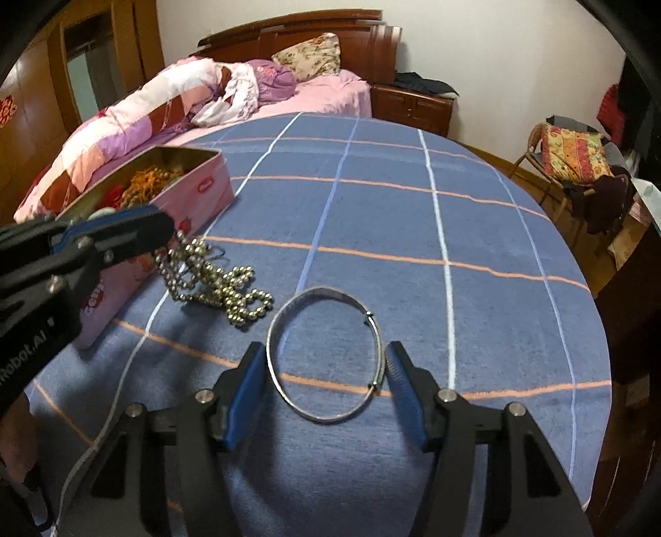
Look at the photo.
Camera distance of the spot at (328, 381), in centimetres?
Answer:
11.8
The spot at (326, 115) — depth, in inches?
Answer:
12.8
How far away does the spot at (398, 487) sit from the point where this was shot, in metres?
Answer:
0.082
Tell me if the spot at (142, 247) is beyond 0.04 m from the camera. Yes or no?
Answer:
yes
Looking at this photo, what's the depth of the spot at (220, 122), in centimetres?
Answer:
79.6
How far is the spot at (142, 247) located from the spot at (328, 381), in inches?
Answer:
4.2
